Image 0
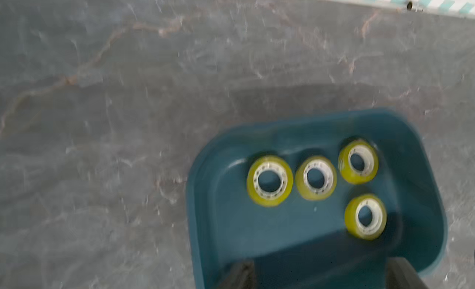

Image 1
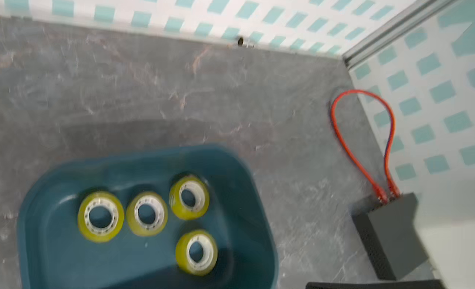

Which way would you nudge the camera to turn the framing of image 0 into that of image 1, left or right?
right

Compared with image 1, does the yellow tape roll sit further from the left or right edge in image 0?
left

